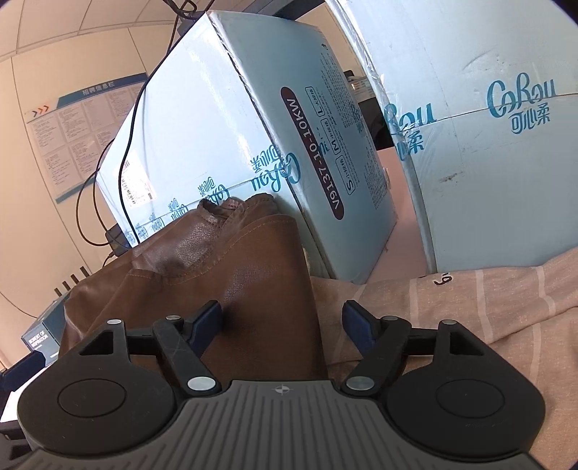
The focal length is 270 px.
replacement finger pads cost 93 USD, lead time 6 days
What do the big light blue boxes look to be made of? Printed cardboard
The pink striped cloth at <469, 303> to the spot at <184, 371>, how far (millimeters)? A rough figure will do. Answer in JSON. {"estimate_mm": 153}
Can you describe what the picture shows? A black gripper is facing a brown leather-like item on a striped cloth, with tilted light blue boxes and dark cables behind it.
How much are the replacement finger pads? 93 USD
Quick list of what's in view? Light blue printed boxes, a brown leather-like item, a striped cloth, black cables, a sheet of printed text and black gripper fingers.
